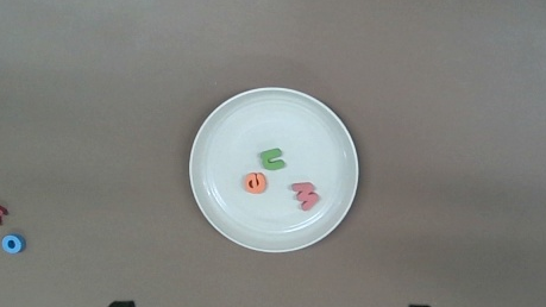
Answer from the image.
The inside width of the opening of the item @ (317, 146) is 18.3 centimeters.
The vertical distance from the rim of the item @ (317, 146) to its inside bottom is 1.4 centimeters.
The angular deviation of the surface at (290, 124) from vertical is 85°.
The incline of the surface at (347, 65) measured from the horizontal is 0°.
